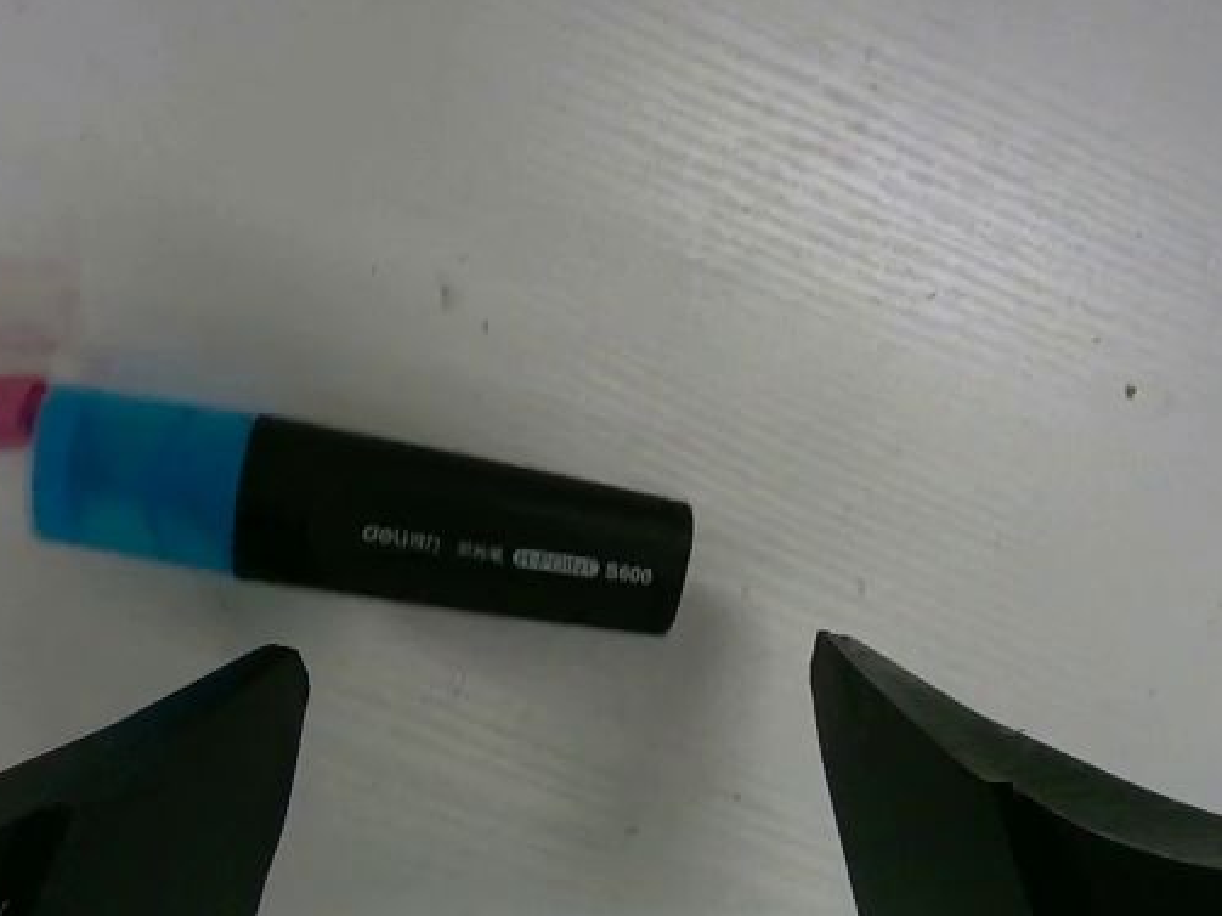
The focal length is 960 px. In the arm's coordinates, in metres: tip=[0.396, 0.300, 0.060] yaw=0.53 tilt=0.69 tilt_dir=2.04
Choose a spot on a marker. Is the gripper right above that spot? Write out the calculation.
Marker: at (270, 499)
Going straight down, the gripper lands at: (555, 631)
Offset right in the image ≈ -0.044 m
Offset up in the image ≈ 0.024 m
Image right, in the arm's axes = (cos(yaw), sin(yaw)) = (cos(0.53), sin(0.53)) = (0.863, 0.506)
Image up, in the arm's axes = (-sin(yaw), cos(yaw)) = (-0.506, 0.863)
Move = offset right × image right + offset up × image up = -0.044 × (0.863, 0.506) + 0.024 × (-0.506, 0.863) = (-0.050, -0.002) m
Goal = tip + move = (0.396, 0.300) + (-0.050, -0.002) = (0.346, 0.298) m
Distance to move = √((-0.050)² + (-0.002)²) = 0.050 m
Lined up (within 0.02 m)? 0.050 ≥ 0.02, so no
